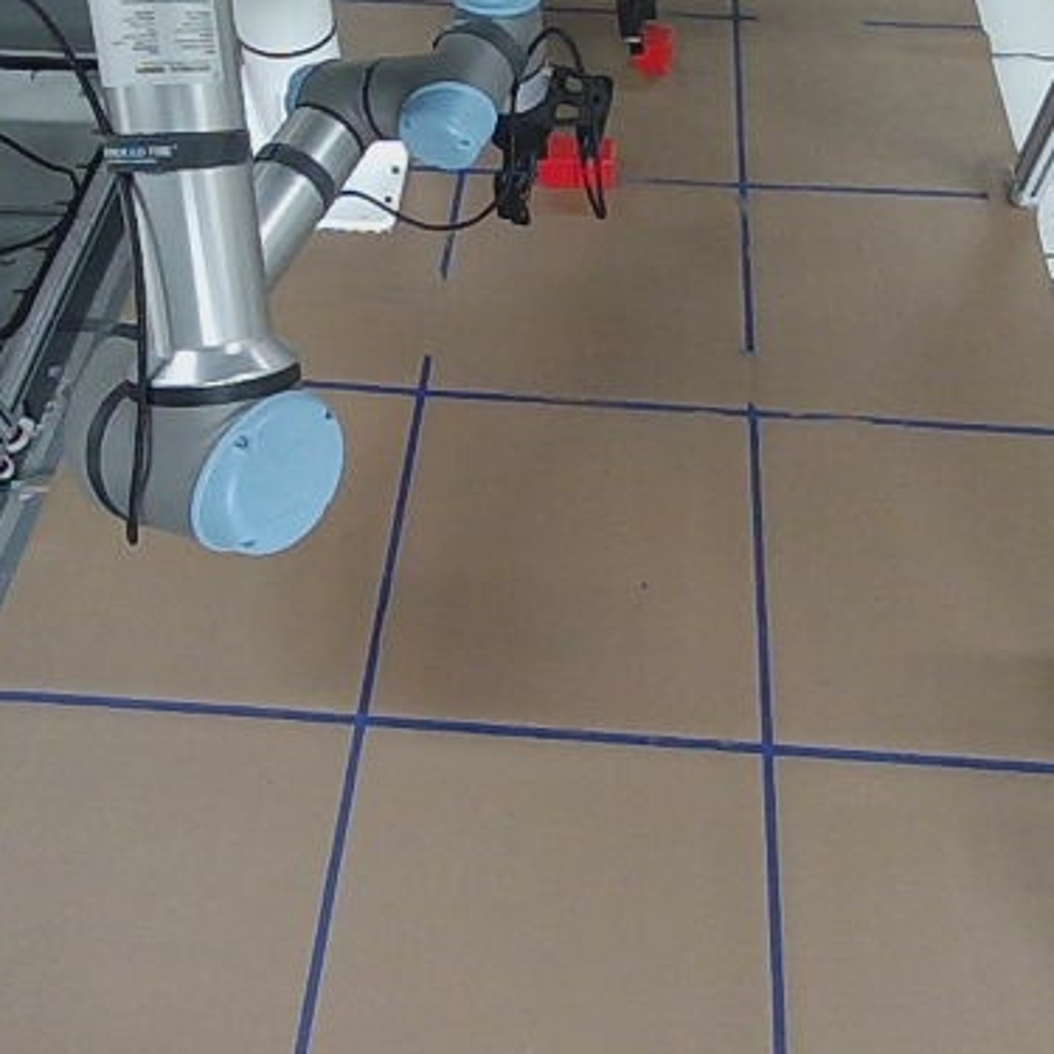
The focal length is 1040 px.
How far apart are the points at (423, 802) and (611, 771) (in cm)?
18.1
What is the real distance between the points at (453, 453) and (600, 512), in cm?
18.5
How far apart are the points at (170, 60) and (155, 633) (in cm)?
65.3
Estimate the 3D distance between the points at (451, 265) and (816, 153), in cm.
55.9
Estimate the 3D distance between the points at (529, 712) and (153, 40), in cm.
68.8
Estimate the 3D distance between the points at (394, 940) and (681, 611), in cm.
41.5
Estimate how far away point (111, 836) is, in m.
0.96
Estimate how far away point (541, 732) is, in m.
1.02
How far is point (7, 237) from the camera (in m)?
2.43
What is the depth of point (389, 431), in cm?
122.0
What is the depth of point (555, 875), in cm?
94.0
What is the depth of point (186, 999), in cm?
88.5
